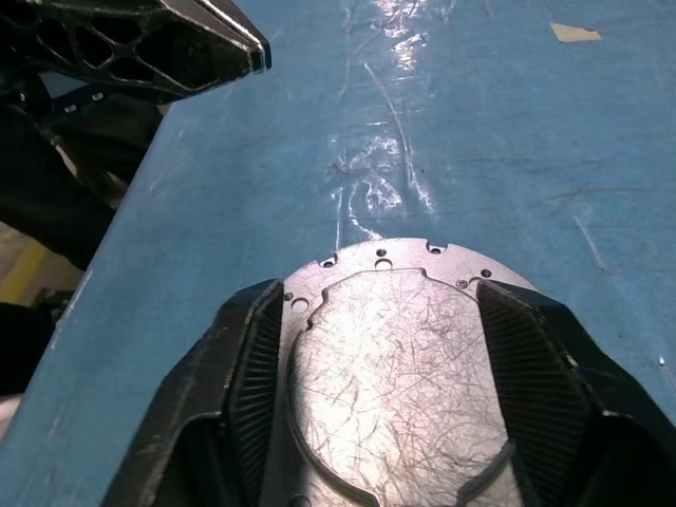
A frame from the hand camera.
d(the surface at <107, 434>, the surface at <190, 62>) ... 5.2 inches
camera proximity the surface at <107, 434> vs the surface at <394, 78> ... the surface at <107, 434>
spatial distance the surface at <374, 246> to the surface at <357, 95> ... 6.5 inches
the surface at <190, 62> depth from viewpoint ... 3.4 inches
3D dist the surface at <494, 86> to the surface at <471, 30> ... 2.8 inches
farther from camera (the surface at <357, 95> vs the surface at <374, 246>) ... the surface at <357, 95>
